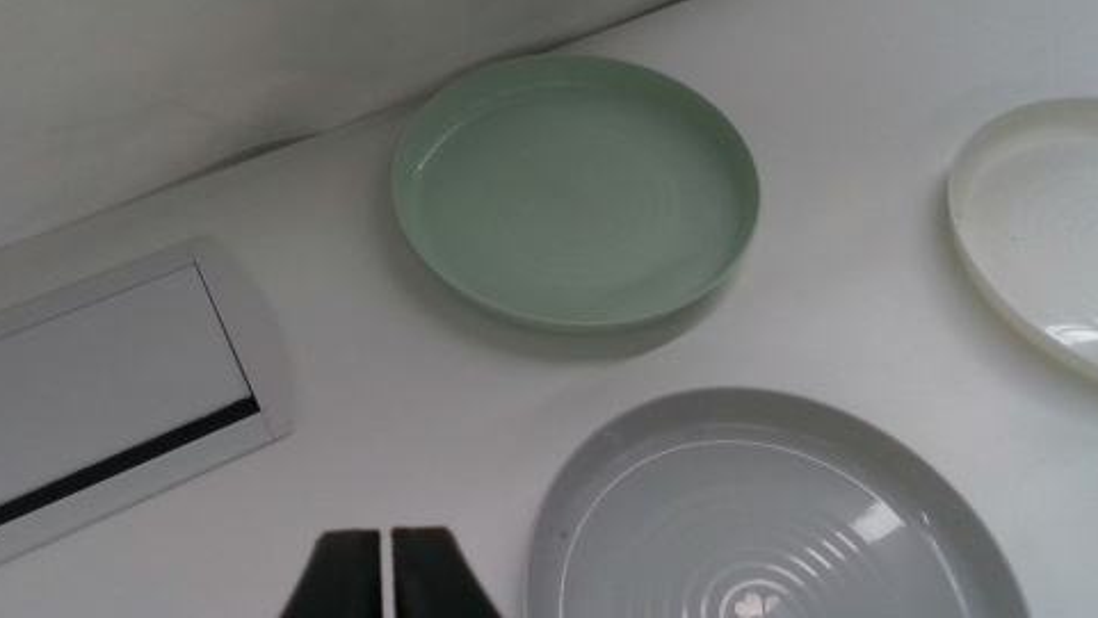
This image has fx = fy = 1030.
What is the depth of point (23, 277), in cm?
53.1
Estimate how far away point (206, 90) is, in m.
0.503
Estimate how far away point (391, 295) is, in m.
0.519
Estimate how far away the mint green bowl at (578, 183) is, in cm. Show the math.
True span: about 18.6 cm
Edge pixels: (393, 193), (759, 193)
Span in the image = 759 - 393 = 366 px
Distance = focal length * true span / span in the image = 1030 * 18.6 / 366 = 52.3 cm
